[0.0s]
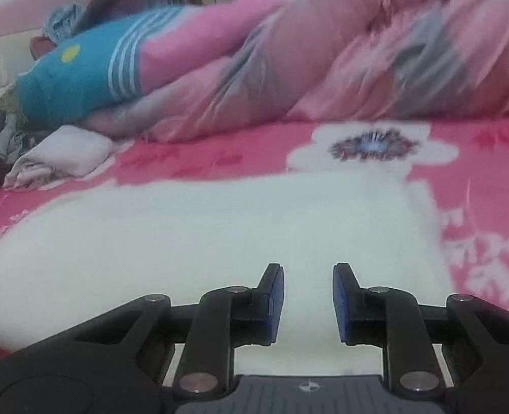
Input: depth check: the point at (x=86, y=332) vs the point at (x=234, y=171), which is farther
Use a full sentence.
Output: Ranking the point at (x=86, y=332) and the point at (x=234, y=171) by depth, the farther comes out as the point at (x=234, y=171).
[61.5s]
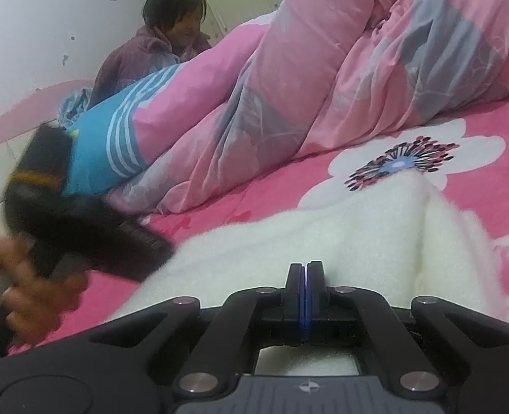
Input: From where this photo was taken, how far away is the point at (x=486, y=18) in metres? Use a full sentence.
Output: From where the picture was taken, the point at (x=486, y=18) is about 0.362 m away.
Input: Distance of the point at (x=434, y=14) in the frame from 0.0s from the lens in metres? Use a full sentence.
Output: The image puts the point at (x=434, y=14) in the frame from 0.0s at a depth of 0.567 m.
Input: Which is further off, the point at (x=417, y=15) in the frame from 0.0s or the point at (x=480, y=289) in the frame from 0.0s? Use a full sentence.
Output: Between the point at (x=417, y=15) in the frame from 0.0s and the point at (x=480, y=289) in the frame from 0.0s, the object deeper in the scene is the point at (x=417, y=15) in the frame from 0.0s.
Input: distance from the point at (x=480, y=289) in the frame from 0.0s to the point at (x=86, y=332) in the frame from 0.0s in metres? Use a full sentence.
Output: The point at (x=480, y=289) in the frame from 0.0s and the point at (x=86, y=332) in the frame from 0.0s are 0.243 m apart.
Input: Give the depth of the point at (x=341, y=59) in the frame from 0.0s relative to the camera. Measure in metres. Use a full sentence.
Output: The point at (x=341, y=59) in the frame from 0.0s has a depth from the camera of 0.655 m.
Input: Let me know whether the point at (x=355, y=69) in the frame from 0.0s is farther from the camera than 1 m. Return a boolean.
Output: False
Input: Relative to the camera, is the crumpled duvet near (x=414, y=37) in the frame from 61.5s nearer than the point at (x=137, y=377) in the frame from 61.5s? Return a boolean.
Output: False
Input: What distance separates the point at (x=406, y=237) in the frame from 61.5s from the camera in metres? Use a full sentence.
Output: The point at (x=406, y=237) in the frame from 61.5s has a depth from the camera of 0.150 m.
